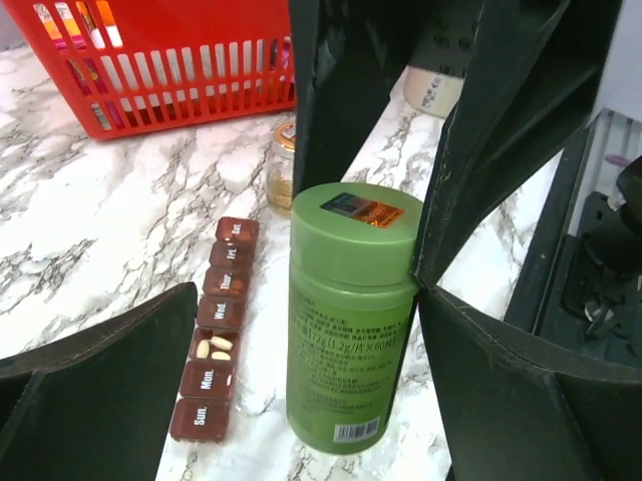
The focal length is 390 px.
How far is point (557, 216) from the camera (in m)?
0.48
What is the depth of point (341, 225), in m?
0.12
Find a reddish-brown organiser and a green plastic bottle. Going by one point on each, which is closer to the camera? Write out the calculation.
Reddish-brown organiser: at (221, 331), depth ≈ 32.5 cm
Green plastic bottle: at (351, 321), depth ≈ 13.0 cm
Compare the depths: 13.0 < 32.5
Closer to the camera: green plastic bottle
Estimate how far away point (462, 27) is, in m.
0.13
